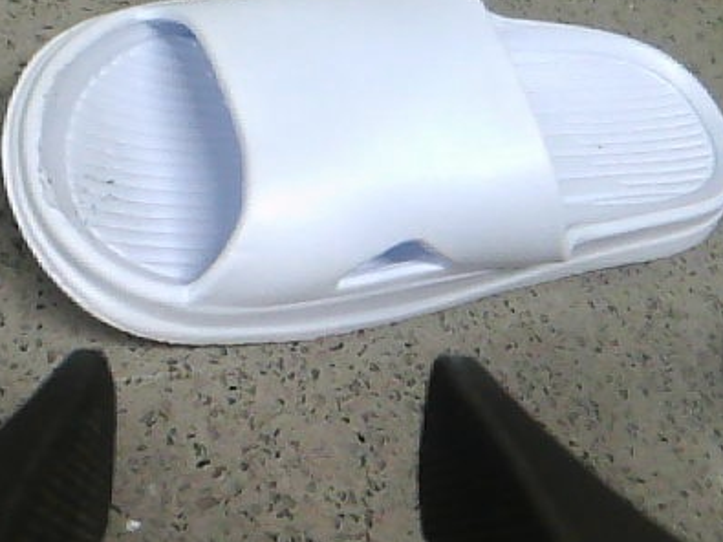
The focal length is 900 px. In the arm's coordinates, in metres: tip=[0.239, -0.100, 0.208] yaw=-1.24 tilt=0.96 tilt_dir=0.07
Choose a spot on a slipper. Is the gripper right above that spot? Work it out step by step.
Slipper: pixel (359, 151)
Going straight down, the gripper lands at: (97, 534)
Error right in the image ~ 0.040 m
Error up in the image ~ 0.079 m
Image right, in the arm's axes = (cos(yaw), sin(yaw)) = (cos(-1.24), sin(-1.24)) = (0.325, -0.946)
Image up, in the arm's axes = (-sin(yaw), cos(yaw)) = (0.946, 0.325)
Move = error right * image right + error up * image up = 0.040 * (0.325, -0.946) + 0.079 * (0.946, 0.325) = (0.088, -0.012) m
Goal = tip + move = (0.239, -0.100) + (0.088, -0.012) = (0.327, -0.112) m
Distance to move = sqrt(0.088**2 + (-0.012)**2) = 0.089 m
Lined up (within 0.02 m)? 0.089 >= 0.02, so no
